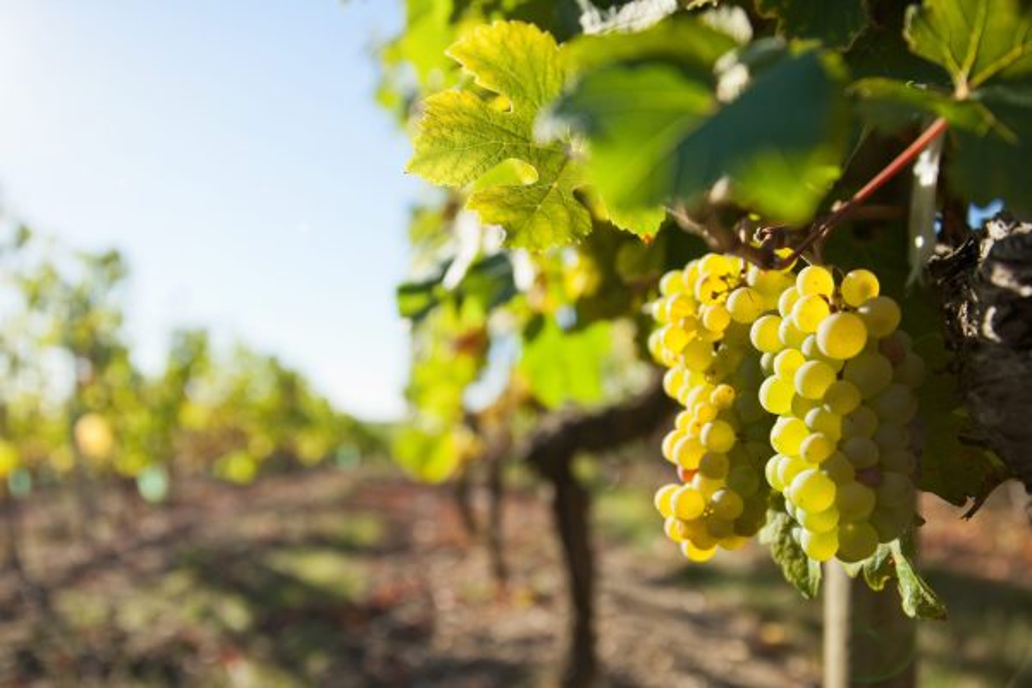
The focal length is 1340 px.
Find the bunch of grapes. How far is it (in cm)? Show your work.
Location: (786, 406)
Edges: (731, 258), (848, 561)
Span in pixels = √((848 - 731)² + (561 - 258)²) = 325 px
Real span ≈ 16.2 cm
Depth = focal length × real span / span in pixels = 1340 × 16.2 / 325 = 66.8 cm
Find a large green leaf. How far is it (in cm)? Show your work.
Location: (712, 135)
Edges: (558, 110), (843, 138)
Span in pixels = √((843 - 558)² + (138 - 110)²) = 286 px
Real span ≈ 11.0 cm
Depth = focal length × real span / span in pixels = 1340 × 11.0 / 286 = 51.5 cm
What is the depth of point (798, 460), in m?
0.661
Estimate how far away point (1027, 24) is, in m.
0.568
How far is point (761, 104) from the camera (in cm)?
50.4
